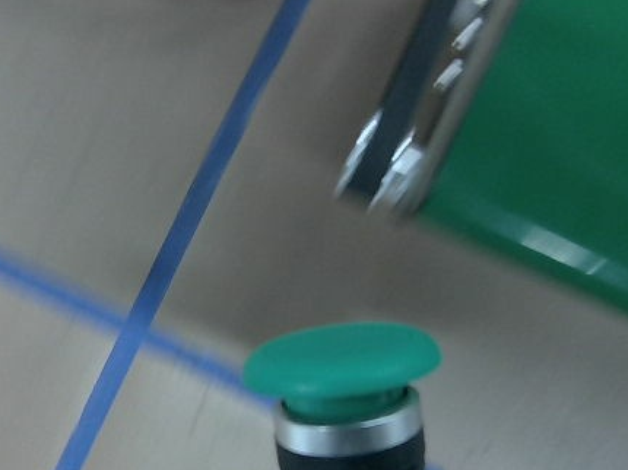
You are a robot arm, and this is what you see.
Less than 20 centimetres between the lens and the surface at (44, 327)? Yes or no?
Answer:
no
how far is it the surface at (622, 253) to the surface at (44, 327)
Answer in a sentence.
Answer:
The distance of the surface at (622, 253) from the surface at (44, 327) is about 22.7 centimetres.
The surface at (95, 186) is how far from the surface at (335, 18)? Answer in a sentence.
Answer:
A string stretched from the surface at (335, 18) to the surface at (95, 186) would measure 12.5 centimetres.
From where this photo was taken, how far away is the surface at (335, 18)? Answer in a sentence.
Answer:
The distance from the camera to the surface at (335, 18) comes out to 29.4 centimetres.
The surface at (249, 406) — depth? Answer in a sentence.
Answer:
Measured from the camera, the surface at (249, 406) is 29.0 centimetres away.
What's the range from the camera to the surface at (206, 270)? Answer in a sentence.
Answer:
Along the camera's viewing axis, the surface at (206, 270) is 29.0 centimetres out.
Range to the surface at (399, 346)? Answer in a sentence.
Answer:
The image puts the surface at (399, 346) at a depth of 15.4 centimetres.
